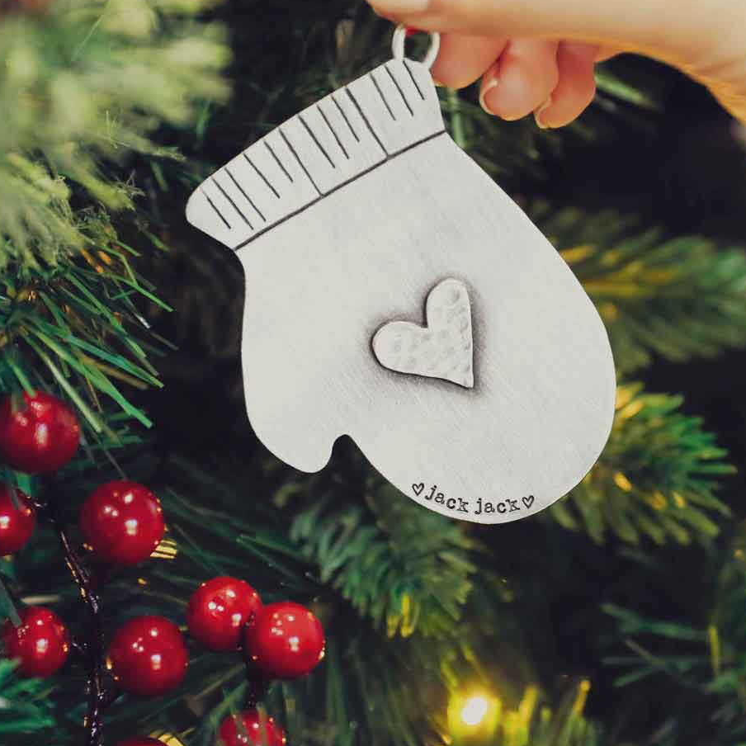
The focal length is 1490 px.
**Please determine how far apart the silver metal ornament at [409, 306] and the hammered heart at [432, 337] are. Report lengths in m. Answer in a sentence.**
The straight-line distance between the silver metal ornament at [409, 306] and the hammered heart at [432, 337] is 0.007 meters.

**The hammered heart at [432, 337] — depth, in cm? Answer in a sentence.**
The z-distance from the camera to the hammered heart at [432, 337] is 25.9 centimeters.

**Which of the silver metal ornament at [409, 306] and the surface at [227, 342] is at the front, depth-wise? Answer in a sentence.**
Measured from the camera, the closer of the silver metal ornament at [409, 306] and the surface at [227, 342] is the silver metal ornament at [409, 306].

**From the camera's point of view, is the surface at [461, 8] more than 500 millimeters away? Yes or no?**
No

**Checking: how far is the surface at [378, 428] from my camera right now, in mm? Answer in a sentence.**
The surface at [378, 428] has a depth from the camera of 262 millimeters.

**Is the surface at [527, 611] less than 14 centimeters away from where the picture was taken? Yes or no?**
No

